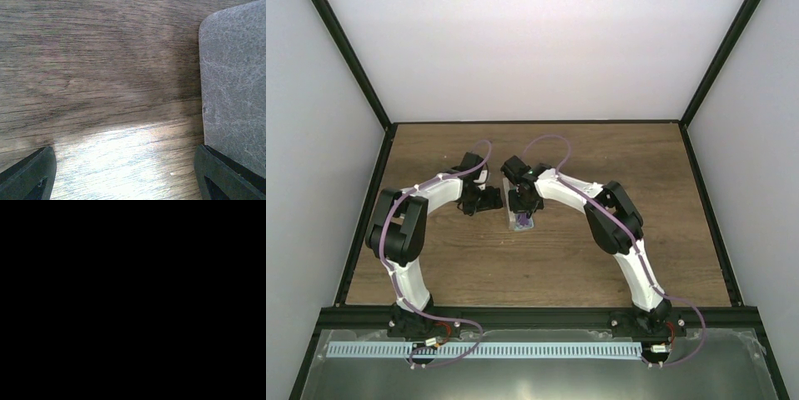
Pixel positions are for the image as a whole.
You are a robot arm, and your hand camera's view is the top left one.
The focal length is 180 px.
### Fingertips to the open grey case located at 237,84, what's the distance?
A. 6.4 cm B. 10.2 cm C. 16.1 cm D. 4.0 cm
A. 6.4 cm

